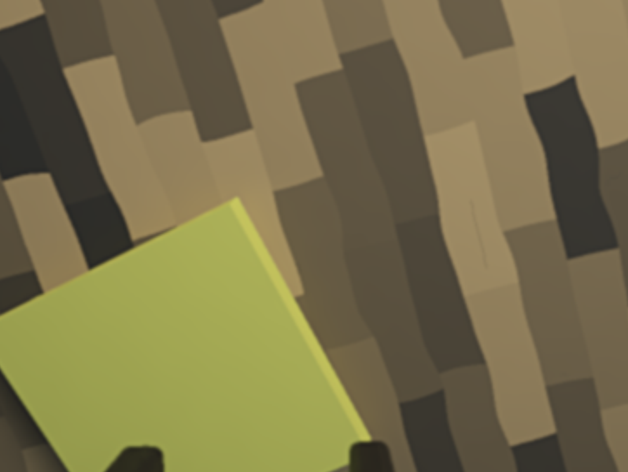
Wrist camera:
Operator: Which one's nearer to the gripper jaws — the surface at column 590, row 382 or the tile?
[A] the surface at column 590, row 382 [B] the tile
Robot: B
